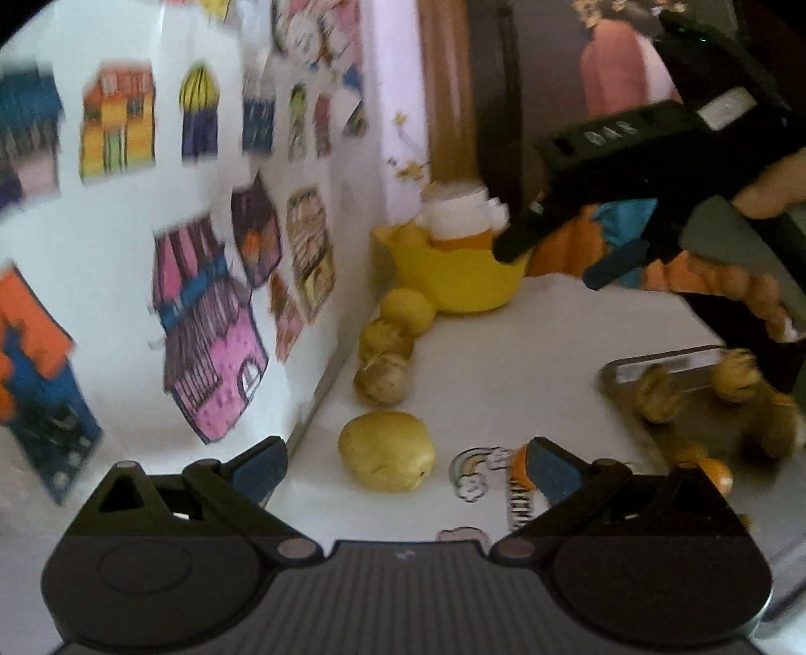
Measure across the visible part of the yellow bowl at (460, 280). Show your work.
Physical span ≈ 16.1 cm
Opposite edges: (395, 265), (518, 289)
Span in the image = √((518 − 395)² + (289 − 265)²) = 125 px
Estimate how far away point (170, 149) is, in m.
0.126
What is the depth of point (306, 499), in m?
0.234
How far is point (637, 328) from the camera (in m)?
0.419
